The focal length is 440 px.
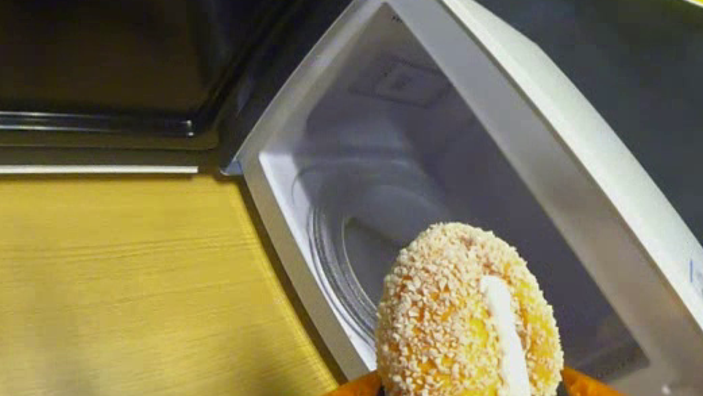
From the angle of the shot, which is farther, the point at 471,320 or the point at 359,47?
the point at 359,47

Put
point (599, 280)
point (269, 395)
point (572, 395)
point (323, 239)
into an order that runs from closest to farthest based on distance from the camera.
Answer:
1. point (572, 395)
2. point (599, 280)
3. point (269, 395)
4. point (323, 239)

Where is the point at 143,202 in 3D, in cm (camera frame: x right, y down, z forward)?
(-16.2, 0.4, 30.3)

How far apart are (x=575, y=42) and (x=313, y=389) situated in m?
0.493

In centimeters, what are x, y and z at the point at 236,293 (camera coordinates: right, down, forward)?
(-8.8, 7.8, 30.4)

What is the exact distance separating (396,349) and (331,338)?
0.189 metres

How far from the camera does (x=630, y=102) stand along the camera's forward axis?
15.55 inches

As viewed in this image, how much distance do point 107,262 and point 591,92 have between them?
1.668 ft

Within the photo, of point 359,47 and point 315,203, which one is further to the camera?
point 315,203

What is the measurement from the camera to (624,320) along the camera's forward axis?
146 mm

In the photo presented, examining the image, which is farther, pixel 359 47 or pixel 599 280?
pixel 359 47

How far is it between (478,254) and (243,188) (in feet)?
0.931

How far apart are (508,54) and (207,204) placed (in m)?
0.259

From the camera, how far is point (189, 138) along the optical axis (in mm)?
298

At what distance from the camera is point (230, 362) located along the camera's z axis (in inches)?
10.40

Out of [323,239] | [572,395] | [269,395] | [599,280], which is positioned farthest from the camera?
[323,239]

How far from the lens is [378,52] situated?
301 mm

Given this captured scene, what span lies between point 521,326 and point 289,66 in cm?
23.7

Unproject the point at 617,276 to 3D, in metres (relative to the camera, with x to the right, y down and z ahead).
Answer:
(0.107, 0.038, 0.148)

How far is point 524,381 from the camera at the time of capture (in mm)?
102

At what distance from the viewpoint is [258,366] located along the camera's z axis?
0.896 feet

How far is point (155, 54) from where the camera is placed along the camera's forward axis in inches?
9.27

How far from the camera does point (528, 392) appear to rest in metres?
0.102
